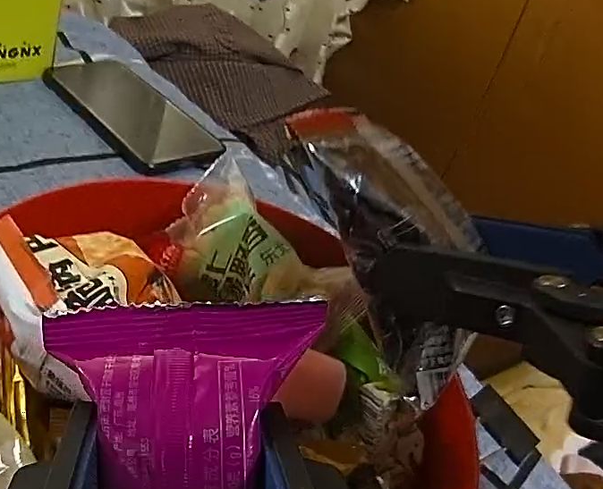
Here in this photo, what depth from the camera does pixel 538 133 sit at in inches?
33.46

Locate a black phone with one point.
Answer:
(139, 118)

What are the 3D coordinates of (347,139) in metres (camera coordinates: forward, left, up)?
(0.153, -0.014, 0.029)

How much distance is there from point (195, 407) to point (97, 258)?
0.272 ft

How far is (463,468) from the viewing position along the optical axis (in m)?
0.20

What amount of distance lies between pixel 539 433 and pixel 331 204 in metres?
0.79

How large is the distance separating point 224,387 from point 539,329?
2.71 inches

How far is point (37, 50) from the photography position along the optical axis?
38.7 centimetres

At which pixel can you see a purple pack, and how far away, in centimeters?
[188, 394], 10.6 centimeters

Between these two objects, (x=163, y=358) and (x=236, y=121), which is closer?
(x=163, y=358)

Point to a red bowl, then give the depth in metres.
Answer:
(454, 465), 0.201 metres

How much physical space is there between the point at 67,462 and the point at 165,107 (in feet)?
1.19

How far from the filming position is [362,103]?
1.07 meters

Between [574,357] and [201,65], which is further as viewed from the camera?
[201,65]

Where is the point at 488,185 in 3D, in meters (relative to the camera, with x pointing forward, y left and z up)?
(0.932, -0.335, 0.105)

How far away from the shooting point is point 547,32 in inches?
31.32

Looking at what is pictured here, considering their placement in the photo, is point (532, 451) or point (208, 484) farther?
point (532, 451)

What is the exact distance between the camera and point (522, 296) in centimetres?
11.9

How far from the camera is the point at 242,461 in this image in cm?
10.4

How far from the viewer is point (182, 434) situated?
10.3 centimetres
